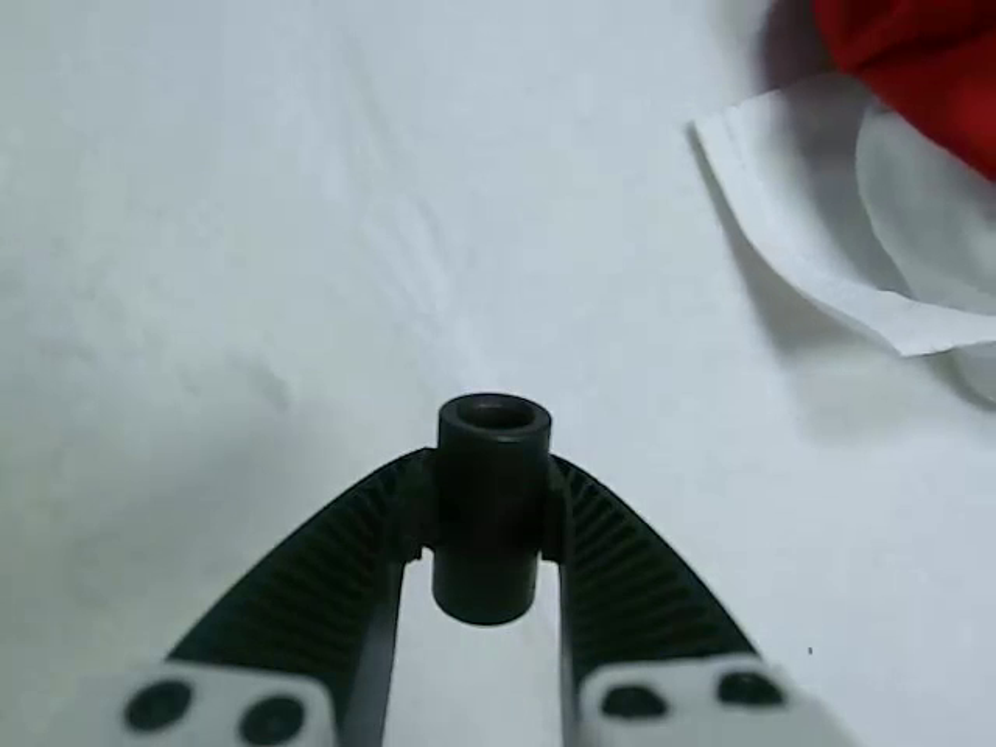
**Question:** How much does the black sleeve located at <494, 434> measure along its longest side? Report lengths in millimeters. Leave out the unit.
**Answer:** 45

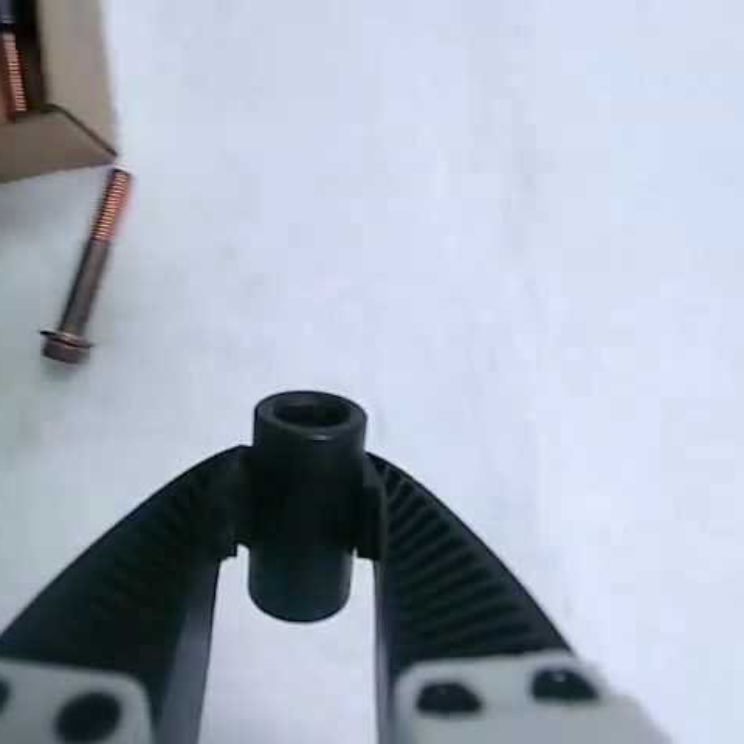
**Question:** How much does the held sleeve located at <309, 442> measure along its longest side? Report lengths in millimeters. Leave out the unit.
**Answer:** 45

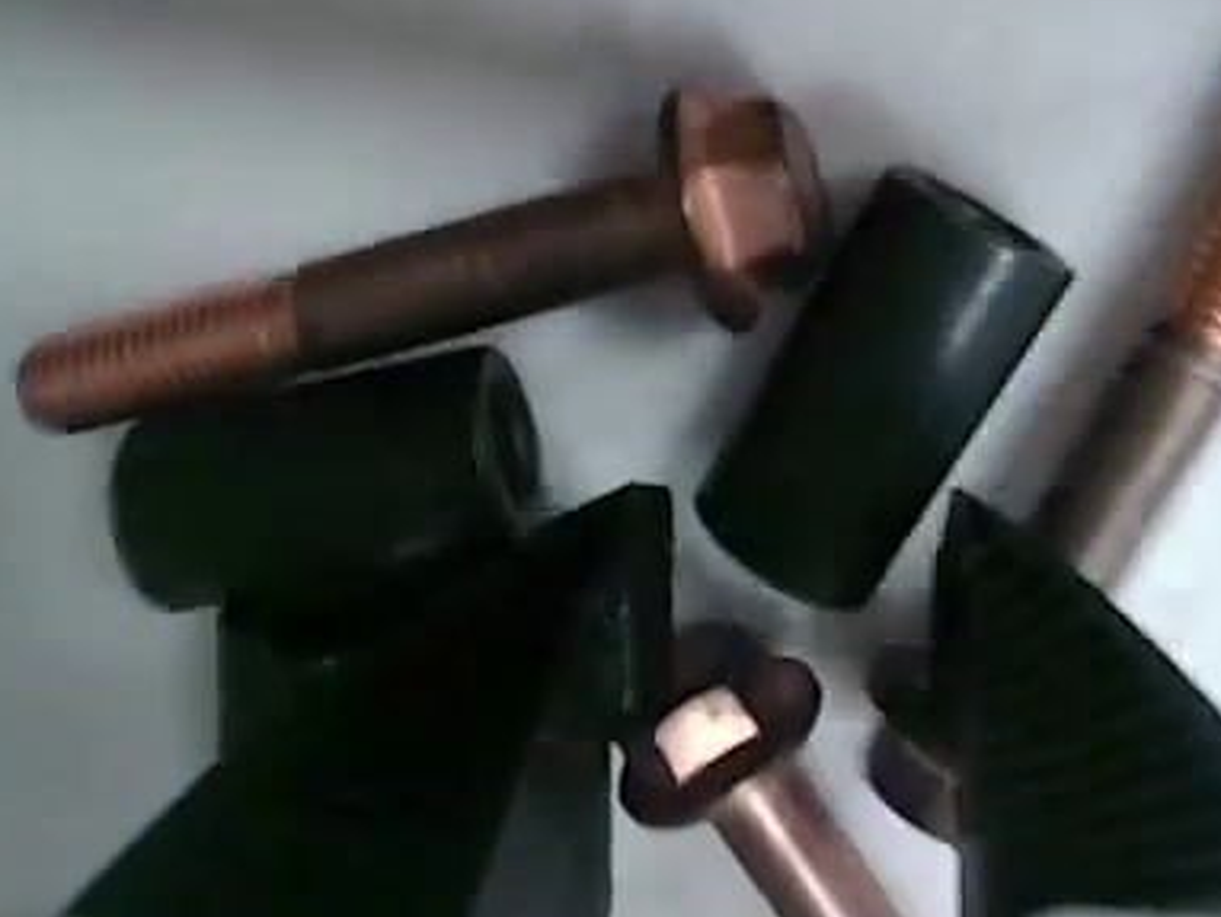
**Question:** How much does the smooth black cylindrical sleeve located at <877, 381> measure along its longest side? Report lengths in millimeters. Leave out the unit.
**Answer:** 39

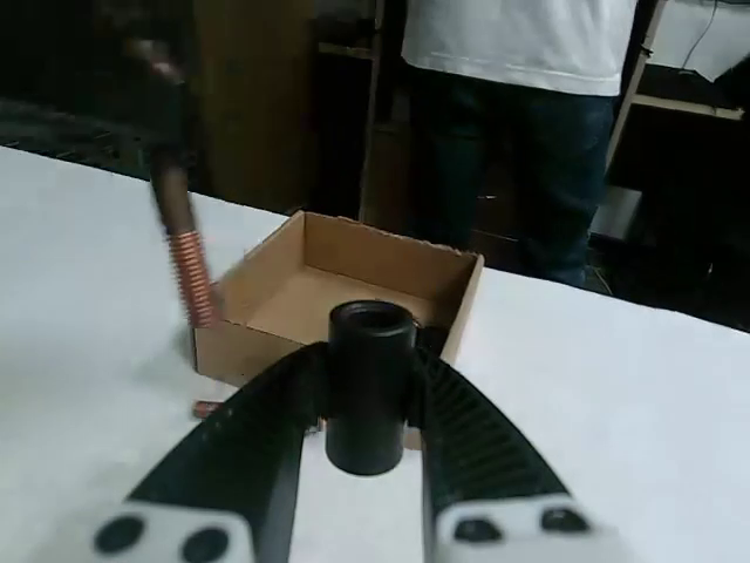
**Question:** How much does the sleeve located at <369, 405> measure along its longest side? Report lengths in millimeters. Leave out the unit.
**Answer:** 46

